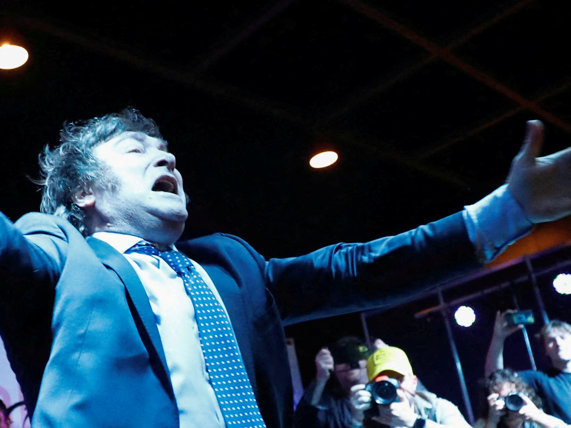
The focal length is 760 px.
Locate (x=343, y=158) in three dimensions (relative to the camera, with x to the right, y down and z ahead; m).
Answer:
(0.49, -0.46, 6.34)

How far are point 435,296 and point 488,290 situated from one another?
532 mm

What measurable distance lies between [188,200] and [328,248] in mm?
4267

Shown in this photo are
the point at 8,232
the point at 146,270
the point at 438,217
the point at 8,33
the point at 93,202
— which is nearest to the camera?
the point at 8,232

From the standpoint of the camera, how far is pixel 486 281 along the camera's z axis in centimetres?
672

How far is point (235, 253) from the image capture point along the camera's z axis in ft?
5.33

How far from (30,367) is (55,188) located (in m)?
0.64

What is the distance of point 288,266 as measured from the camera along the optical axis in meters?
1.72

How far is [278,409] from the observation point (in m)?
1.45

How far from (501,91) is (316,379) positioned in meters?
2.61

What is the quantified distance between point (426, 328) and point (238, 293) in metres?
5.74

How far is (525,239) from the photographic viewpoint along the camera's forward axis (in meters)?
8.00

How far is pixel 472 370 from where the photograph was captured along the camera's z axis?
663cm

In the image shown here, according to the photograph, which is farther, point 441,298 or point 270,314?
point 441,298

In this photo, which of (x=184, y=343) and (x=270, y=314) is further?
(x=270, y=314)

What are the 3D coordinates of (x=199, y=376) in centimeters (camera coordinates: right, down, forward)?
(-14, 27, 129)

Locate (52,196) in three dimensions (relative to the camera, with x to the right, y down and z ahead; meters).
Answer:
(-0.55, -0.04, 1.86)

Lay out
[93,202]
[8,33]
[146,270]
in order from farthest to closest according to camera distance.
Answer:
[8,33]
[93,202]
[146,270]

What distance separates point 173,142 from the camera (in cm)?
541

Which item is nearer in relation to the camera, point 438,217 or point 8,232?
point 8,232

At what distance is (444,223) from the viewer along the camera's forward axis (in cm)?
164

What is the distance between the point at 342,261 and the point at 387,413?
7.99 feet

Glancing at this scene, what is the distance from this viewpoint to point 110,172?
1.70m
